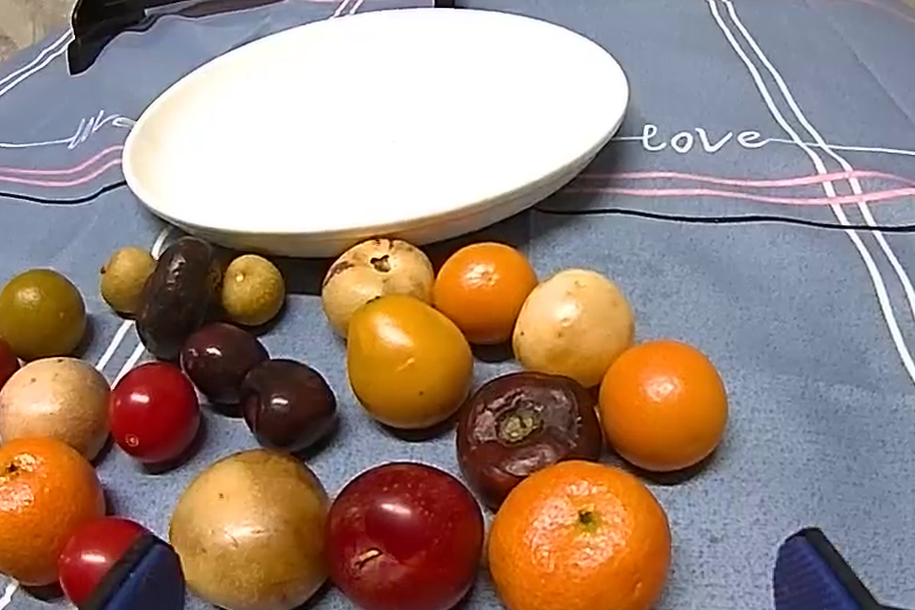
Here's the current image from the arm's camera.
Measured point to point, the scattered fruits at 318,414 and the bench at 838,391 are 6.8 in apart.
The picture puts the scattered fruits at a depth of 8.3 in.
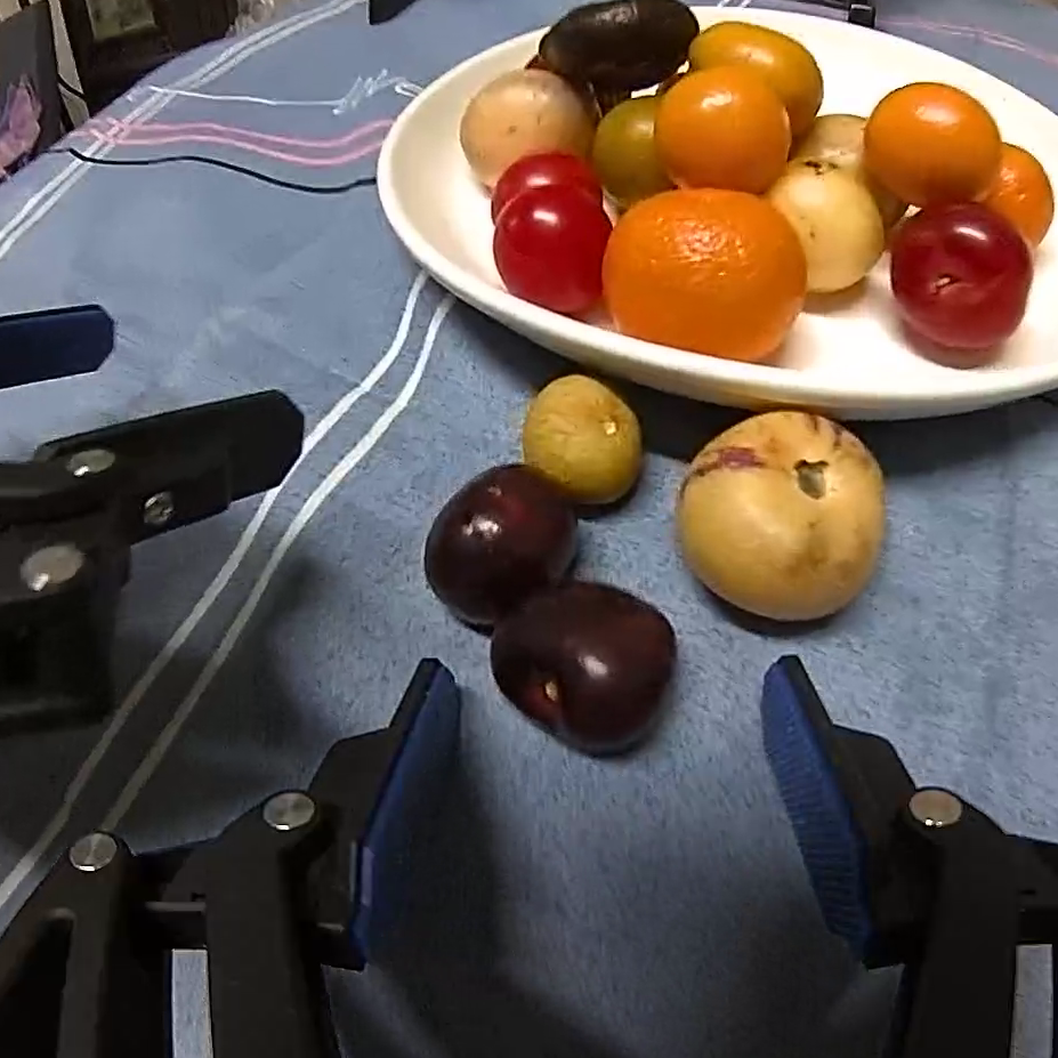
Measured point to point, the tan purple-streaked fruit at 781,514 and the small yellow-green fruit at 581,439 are 1.7 in apart.
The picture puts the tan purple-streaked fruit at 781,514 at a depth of 4.7 in.
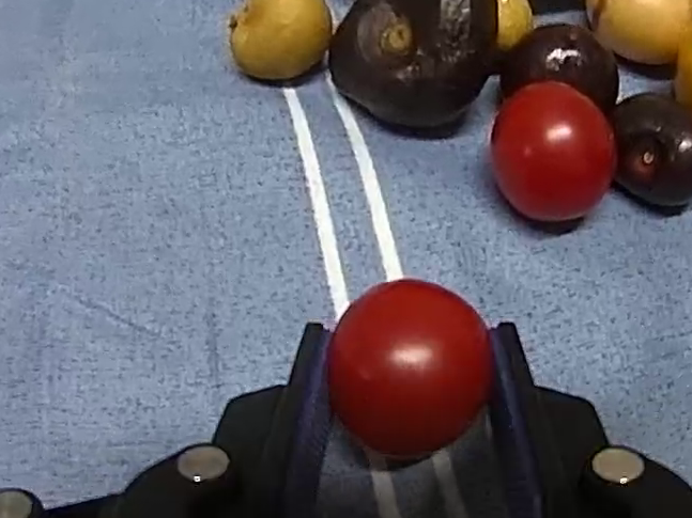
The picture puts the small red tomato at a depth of 4.0 in.
